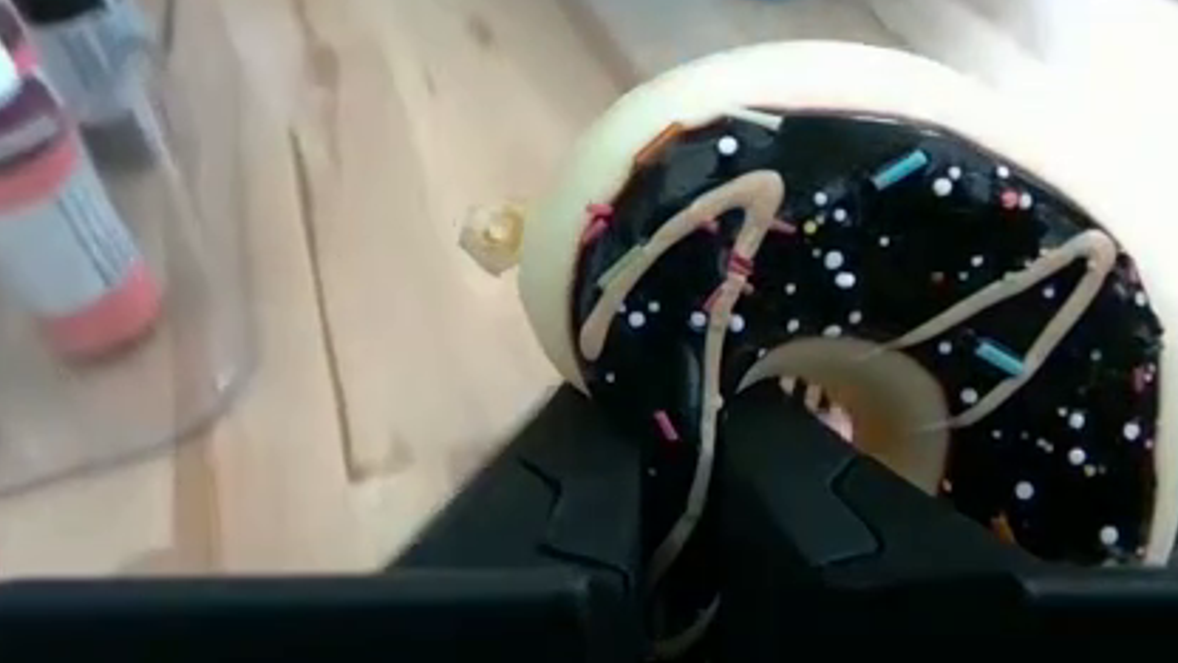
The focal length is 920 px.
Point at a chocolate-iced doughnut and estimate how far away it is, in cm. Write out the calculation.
Position in the image: (808, 222)
Edge pixels: (531, 315), (1154, 297)
Apparent size = sqrt((1154 - 531)^2 + (315 - 297)^2) = 623 px
Real size: about 5.7 cm
Depth = focal length * real size / apparent size = 920 * 5.7 / 623 = 8.4 cm
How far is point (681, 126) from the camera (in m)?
0.082
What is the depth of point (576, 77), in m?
0.354
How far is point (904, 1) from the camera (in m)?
0.373
